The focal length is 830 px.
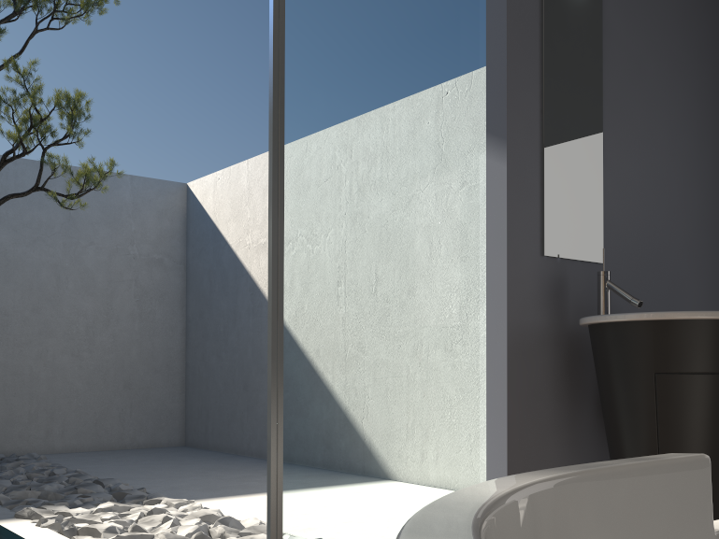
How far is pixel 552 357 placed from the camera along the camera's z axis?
9.93 ft

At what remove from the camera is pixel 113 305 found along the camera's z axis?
8186 millimetres

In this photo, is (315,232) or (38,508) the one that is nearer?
(315,232)

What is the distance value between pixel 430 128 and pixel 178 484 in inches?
145

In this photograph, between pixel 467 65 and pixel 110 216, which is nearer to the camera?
pixel 467 65

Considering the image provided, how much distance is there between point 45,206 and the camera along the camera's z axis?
790 cm

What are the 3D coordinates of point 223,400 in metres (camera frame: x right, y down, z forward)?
(-1.31, 1.26, 7.90)

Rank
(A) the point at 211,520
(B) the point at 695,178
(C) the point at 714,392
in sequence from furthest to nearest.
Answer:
(A) the point at 211,520, (B) the point at 695,178, (C) the point at 714,392

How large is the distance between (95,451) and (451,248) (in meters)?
6.02

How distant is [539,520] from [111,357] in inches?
316

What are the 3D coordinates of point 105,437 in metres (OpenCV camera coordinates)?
(-2.49, 1.64, 7.98)

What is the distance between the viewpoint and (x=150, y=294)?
27.7ft

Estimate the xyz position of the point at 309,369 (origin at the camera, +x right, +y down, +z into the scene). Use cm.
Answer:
(-15, 30, 250)

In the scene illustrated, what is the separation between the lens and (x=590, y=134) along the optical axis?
128 inches

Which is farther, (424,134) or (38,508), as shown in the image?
(38,508)

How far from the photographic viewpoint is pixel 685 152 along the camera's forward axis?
12.1 ft

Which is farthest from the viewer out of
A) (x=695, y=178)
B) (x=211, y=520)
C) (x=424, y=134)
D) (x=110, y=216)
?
(x=110, y=216)

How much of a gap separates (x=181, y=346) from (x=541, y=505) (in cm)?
828

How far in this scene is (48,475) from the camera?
604 centimetres

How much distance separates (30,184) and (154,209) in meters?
1.23

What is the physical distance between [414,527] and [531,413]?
2620mm

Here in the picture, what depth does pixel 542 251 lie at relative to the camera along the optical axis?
3038mm

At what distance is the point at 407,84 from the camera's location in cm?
286
